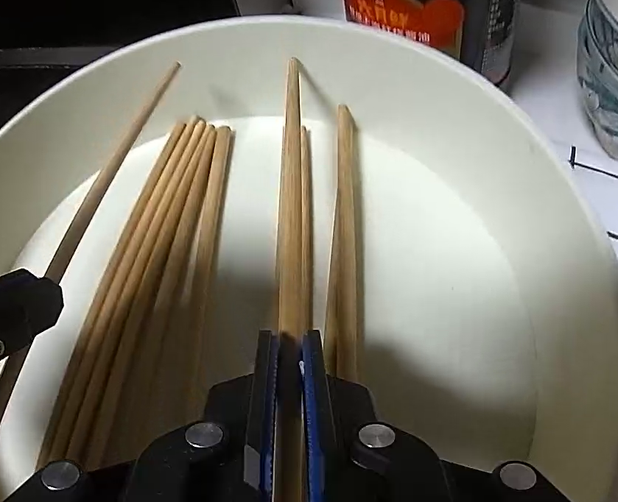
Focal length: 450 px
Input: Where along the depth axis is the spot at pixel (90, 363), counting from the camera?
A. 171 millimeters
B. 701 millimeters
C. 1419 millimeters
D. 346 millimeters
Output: A
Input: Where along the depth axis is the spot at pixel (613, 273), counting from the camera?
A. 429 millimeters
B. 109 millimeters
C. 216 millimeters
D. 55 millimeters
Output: B
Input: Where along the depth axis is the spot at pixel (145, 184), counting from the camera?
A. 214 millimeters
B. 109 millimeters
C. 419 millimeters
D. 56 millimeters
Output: A
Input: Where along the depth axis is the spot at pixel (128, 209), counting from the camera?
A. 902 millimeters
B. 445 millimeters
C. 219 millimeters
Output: C
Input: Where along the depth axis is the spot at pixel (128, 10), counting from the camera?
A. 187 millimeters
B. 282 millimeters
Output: B
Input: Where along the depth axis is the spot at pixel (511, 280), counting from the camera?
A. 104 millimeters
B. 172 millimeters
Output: B
